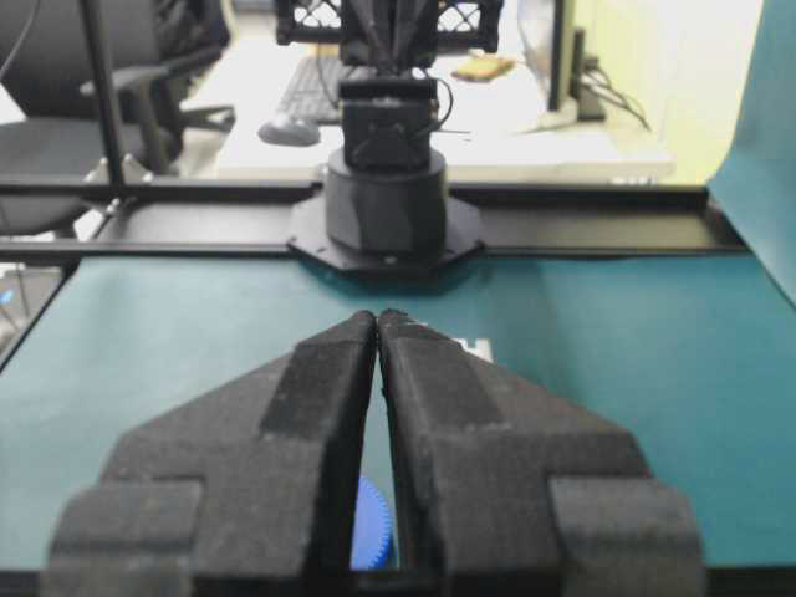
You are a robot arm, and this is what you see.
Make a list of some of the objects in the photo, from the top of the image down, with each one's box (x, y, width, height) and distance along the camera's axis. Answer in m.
- black office chair: [0, 0, 234, 235], 1.745 m
- computer monitor: [517, 0, 58, 112], 1.155 m
- black keyboard: [277, 56, 96, 68], 1.257 m
- computer mouse: [259, 113, 61, 34], 1.074 m

